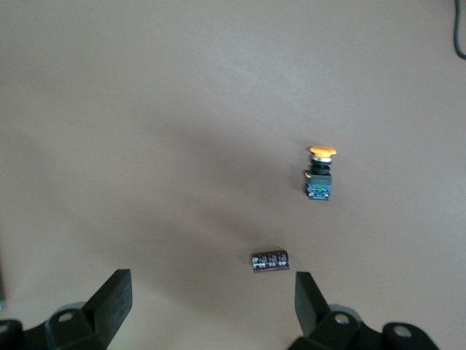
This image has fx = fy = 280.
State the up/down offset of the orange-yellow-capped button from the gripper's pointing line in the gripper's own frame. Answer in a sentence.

It's 66 mm up.

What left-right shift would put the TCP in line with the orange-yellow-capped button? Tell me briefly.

Roughly 139 mm to the right.

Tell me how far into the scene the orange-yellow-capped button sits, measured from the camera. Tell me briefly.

About 420 mm.

